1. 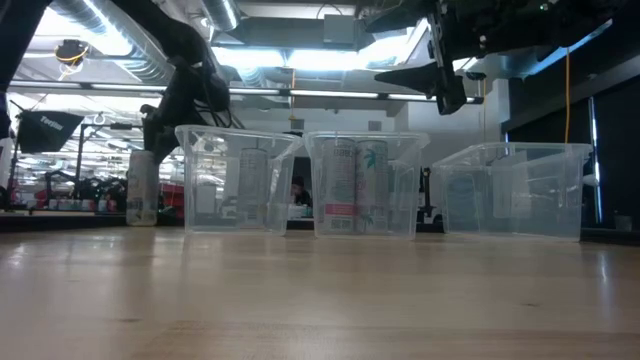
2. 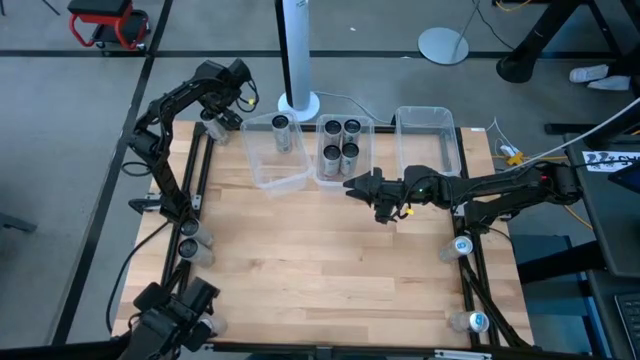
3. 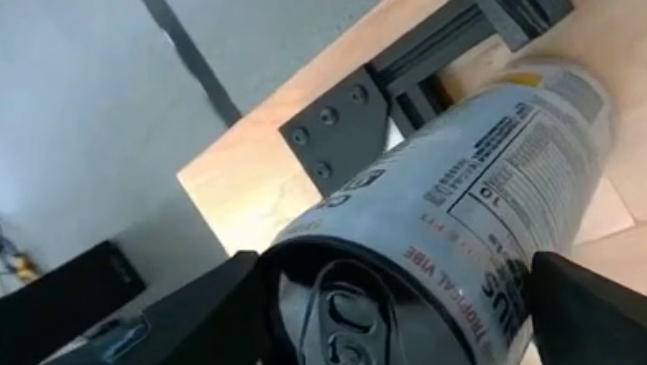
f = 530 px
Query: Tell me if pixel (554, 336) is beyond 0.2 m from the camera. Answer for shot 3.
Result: No.
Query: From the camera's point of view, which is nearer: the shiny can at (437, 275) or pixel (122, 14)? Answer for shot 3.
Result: shiny can at (437, 275)
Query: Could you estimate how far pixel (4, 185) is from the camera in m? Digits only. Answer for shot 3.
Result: 2.190
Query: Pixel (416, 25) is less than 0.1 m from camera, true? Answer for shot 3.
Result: No.
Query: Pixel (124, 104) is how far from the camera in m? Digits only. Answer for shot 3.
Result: 1.607
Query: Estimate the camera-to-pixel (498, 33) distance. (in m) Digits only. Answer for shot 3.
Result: 0.192
